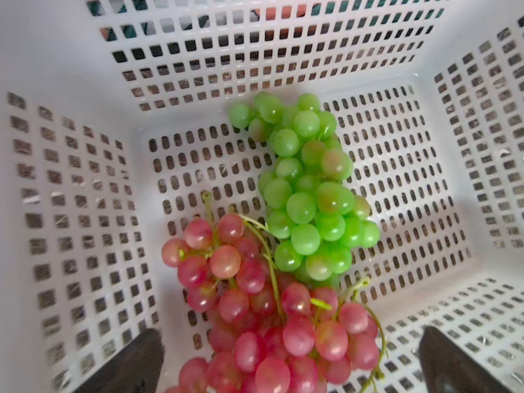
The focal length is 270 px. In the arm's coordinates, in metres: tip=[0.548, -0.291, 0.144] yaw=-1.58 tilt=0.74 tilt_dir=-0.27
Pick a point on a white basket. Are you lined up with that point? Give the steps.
White basket: at (521, 251)
Where the gripper would land if lowered straight down: (260, 306)
Offset right in the image ≈ 0.225 m
Offset up in the image ≈ 0.031 m
Image right, in the arm's axes = (cos(yaw), sin(yaw)) = (cos(-1.58), sin(-1.58)) = (-0.009, -1.000)
Image up, in the arm's axes = (-sin(yaw), cos(yaw)) = (1.000, -0.009)
Move = offset right × image right + offset up × image up = 0.225 × (-0.009, -1.000) + 0.031 × (1.000, -0.009) = (0.029, -0.225) m
Target = tip + move = (0.548, -0.291) + (0.029, -0.225) = (0.577, -0.516) m
Length of the move = √(0.029² + (-0.225)²) = 0.227 m
Lined up (within 0.02 m)? 0.227 ≥ 0.02, so no
